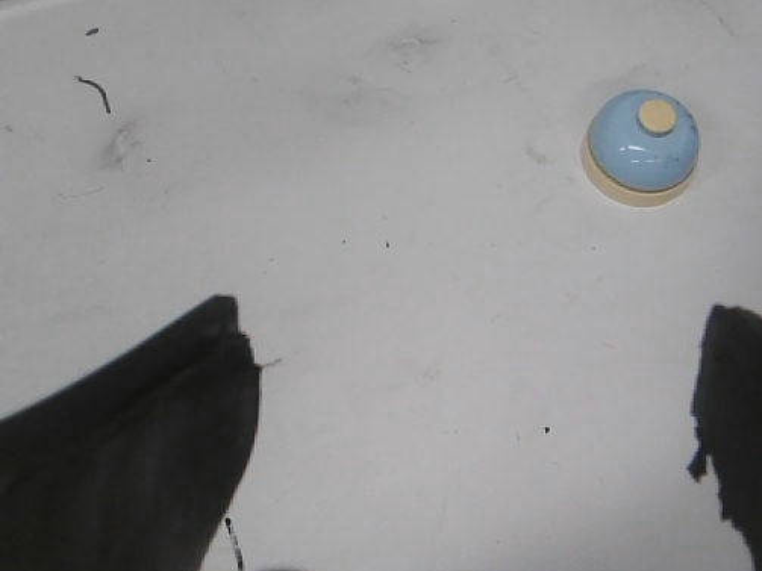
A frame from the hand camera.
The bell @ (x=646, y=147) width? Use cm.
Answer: Around 6.0 cm.
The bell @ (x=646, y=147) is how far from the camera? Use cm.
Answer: Around 38.0 cm.
